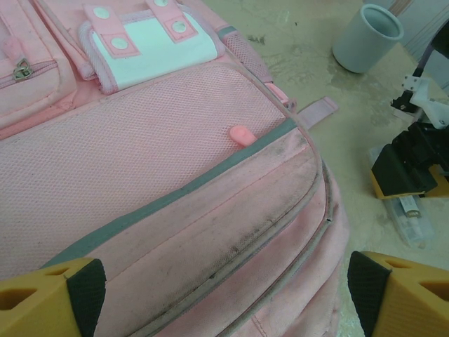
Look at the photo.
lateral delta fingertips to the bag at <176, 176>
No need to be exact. 0.03 m left
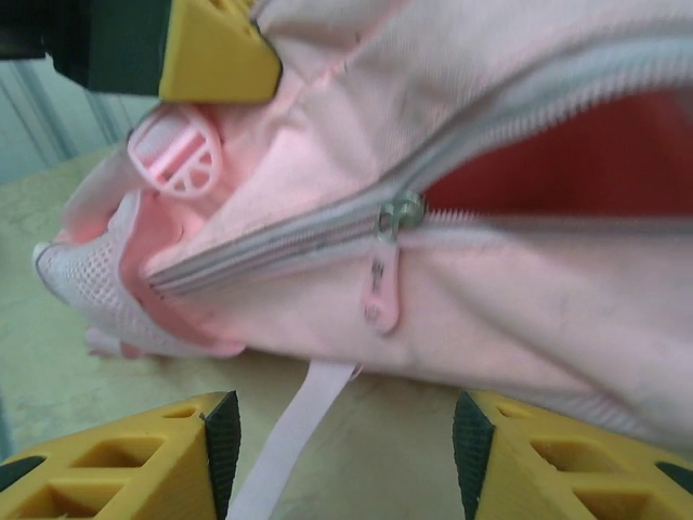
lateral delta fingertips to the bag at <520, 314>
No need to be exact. 0.05 m right
